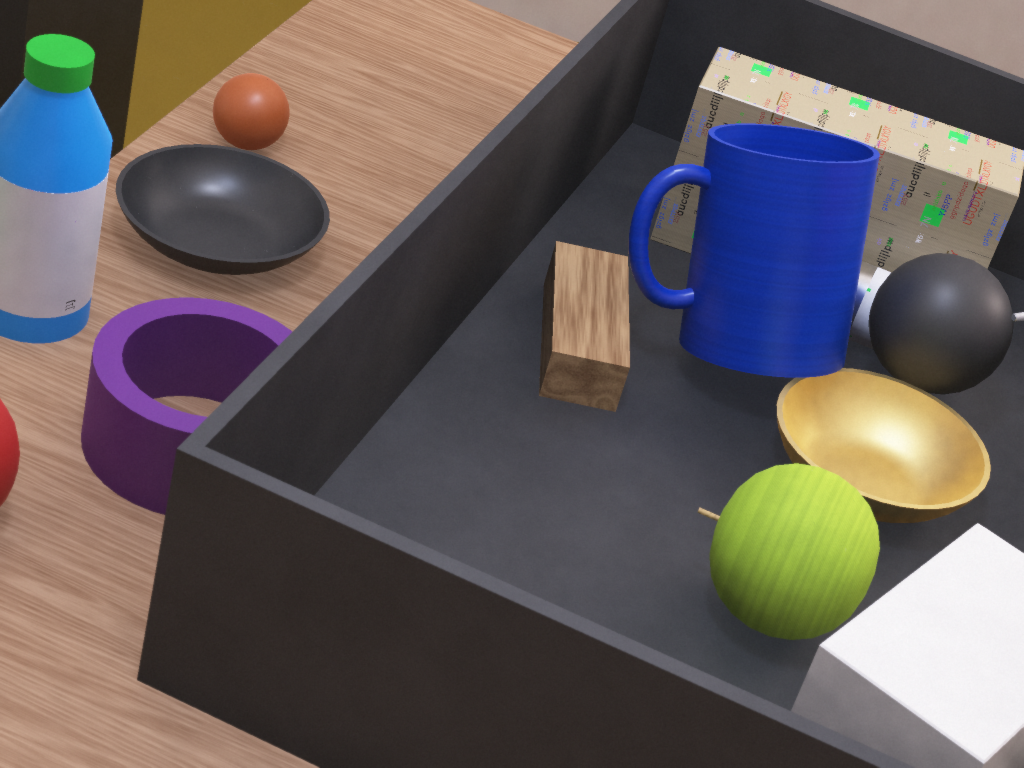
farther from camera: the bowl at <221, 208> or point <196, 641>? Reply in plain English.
Of the two, the bowl at <221, 208> and point <196, 641>, the farther is the bowl at <221, 208>.
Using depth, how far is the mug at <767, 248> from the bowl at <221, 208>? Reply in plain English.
The estimated distance from the bowl at <221, 208> to the mug at <767, 248> is 0.296m.
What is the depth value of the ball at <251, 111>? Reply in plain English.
The ball at <251, 111> sits 1.142m from the camera.
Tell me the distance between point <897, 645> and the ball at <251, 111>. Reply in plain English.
Measured point to point, point <897, 645> and the ball at <251, 111> are 0.513m apart.
